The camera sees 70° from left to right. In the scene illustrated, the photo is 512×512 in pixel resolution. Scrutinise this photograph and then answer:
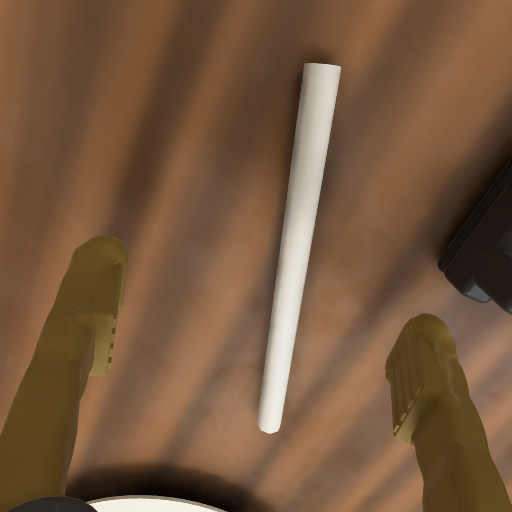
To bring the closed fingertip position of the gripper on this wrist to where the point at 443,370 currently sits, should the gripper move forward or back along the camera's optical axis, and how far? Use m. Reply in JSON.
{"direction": "back", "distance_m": 0.026}

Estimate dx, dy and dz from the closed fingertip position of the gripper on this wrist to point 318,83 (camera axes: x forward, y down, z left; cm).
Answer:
(-2.1, -7.3, -1.6)

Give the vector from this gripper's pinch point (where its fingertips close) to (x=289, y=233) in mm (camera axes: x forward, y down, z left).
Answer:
(1, -28, -9)

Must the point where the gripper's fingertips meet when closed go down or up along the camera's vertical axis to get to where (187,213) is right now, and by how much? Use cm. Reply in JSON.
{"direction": "up", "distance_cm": 3.6}

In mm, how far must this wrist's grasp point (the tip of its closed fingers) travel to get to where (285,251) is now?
23

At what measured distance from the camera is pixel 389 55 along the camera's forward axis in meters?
0.120

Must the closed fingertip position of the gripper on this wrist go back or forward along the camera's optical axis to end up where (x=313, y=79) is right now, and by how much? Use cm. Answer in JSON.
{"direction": "back", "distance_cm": 2.1}

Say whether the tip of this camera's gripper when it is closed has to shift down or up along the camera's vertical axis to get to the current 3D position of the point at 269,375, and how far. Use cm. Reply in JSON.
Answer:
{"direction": "down", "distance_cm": 3.5}

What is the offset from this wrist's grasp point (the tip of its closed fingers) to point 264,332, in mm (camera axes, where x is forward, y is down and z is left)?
(32, 16, -1)

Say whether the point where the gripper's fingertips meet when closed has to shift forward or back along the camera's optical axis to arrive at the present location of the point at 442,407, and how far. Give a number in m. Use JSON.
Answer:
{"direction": "back", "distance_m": 0.038}

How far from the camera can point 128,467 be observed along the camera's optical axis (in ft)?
0.686

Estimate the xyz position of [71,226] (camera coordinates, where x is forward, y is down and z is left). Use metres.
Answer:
(0.149, -0.012, 0.076)

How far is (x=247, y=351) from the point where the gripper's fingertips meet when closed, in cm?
4.6

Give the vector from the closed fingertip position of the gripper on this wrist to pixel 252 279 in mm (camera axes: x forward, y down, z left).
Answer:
(21, -9, 5)

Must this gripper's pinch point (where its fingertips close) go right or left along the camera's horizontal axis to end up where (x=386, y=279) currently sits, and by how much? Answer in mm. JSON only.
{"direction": "right", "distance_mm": 52}

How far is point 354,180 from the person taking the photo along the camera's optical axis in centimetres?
13.7

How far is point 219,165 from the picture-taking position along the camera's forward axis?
0.137m

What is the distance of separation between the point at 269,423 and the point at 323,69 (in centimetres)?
15.2
